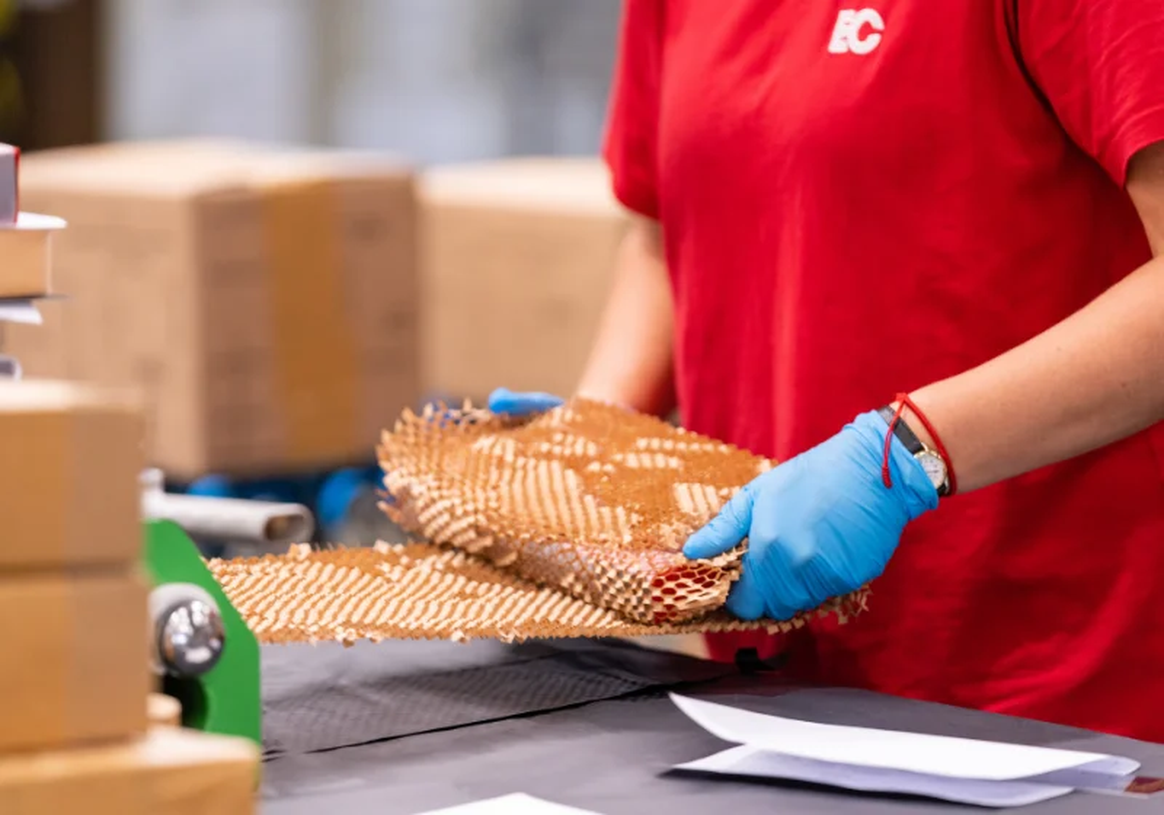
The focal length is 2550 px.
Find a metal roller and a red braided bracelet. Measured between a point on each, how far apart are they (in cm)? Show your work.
Metal roller: at (226, 515), depth ≈ 147.9 cm
Red braided bracelet: at (929, 430), depth ≈ 135.1 cm
Difference in the image plane ≈ 39.4 cm
Depth difference = 147.9 − 135.1 = 12.8 cm
Total distance = √(difference in the image plane² + depth difference²) = √(39.4² + 12.8²) = 41.4 cm
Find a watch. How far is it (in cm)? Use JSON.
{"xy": [920, 453], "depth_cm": 134.9}
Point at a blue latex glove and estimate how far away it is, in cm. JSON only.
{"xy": [818, 523], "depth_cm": 130.9}
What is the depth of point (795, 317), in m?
1.494
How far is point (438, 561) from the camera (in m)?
1.409
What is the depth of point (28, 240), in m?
1.177
